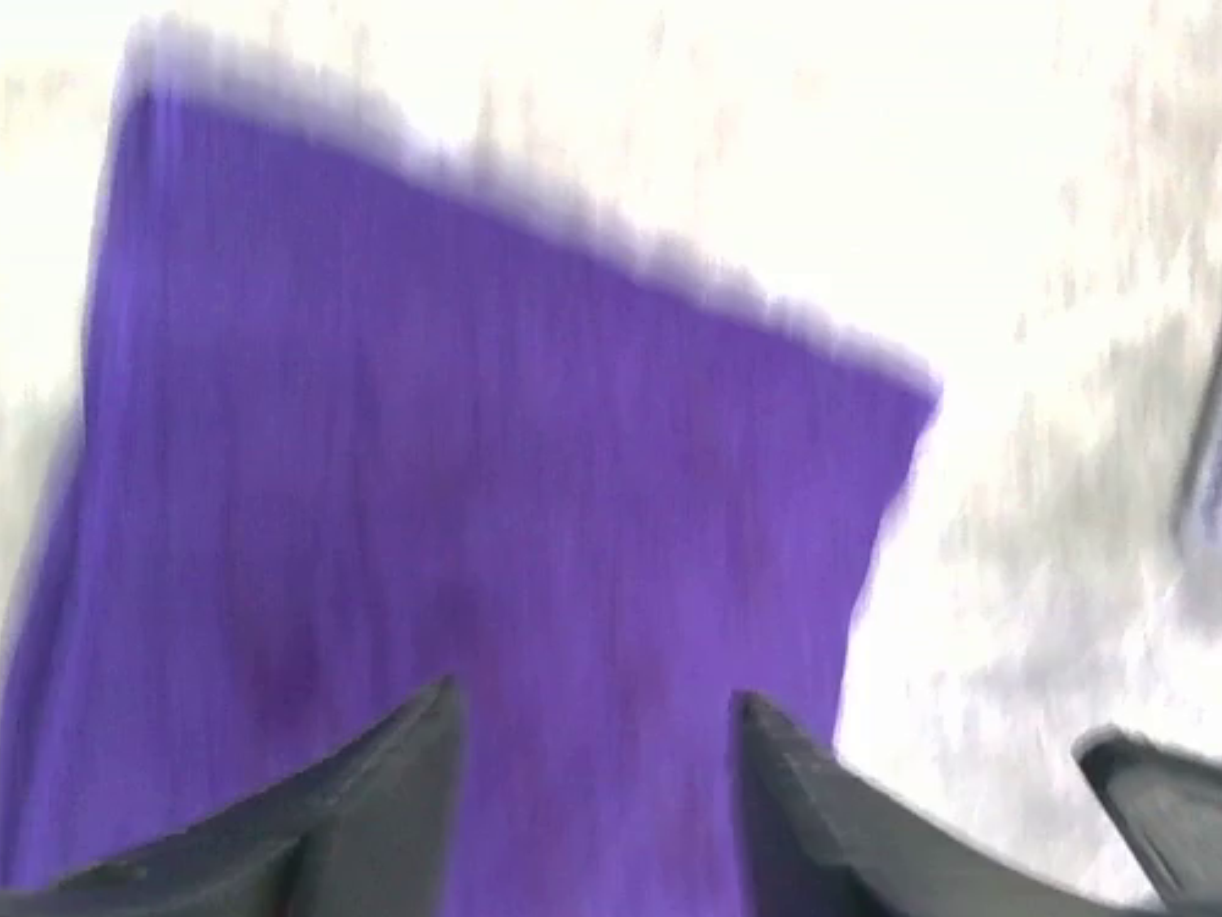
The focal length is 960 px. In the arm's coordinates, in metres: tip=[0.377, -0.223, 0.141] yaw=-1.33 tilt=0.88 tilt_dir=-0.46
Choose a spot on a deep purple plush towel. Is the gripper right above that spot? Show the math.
Deep purple plush towel: at (404, 446)
Spot straight below the gripper: (316, 565)
Error right in the image ~ 0.026 m
Error up in the image ~ 0.029 m
Image right, in the arm's axes = (cos(yaw), sin(yaw)) = (cos(-1.33), sin(-1.33)) = (0.238, -0.971)
Image up, in the arm's axes = (-sin(yaw), cos(yaw)) = (0.971, 0.238)
Move = error right * image right + error up * image up = 0.026 * (0.238, -0.971) + 0.029 * (0.971, 0.238) = (0.034, -0.018) m
New position = tip + move = (0.377, -0.223) + (0.034, -0.018) = (0.411, -0.241) m
Length of the move = sqrt(0.034**2 + (-0.018)**2) = 0.038 m
Lined up (within 0.02 m)? 0.038 >= 0.02, so no
